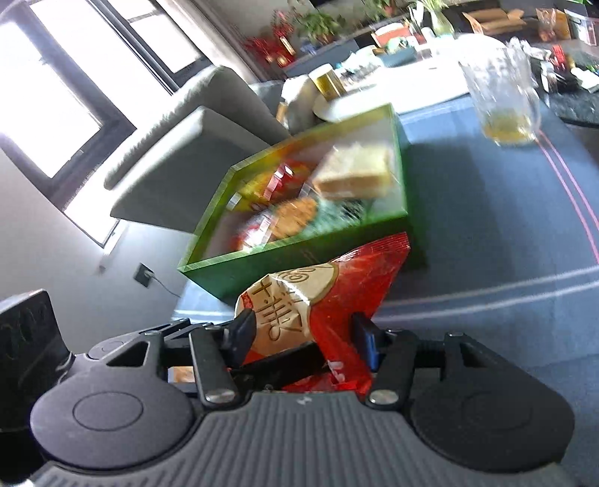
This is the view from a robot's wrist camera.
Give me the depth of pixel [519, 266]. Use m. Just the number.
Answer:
0.168
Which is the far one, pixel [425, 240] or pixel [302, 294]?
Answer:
pixel [425, 240]
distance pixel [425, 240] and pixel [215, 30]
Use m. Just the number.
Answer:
2.439
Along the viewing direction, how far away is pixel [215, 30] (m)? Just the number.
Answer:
1.679
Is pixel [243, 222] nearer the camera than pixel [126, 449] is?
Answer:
no
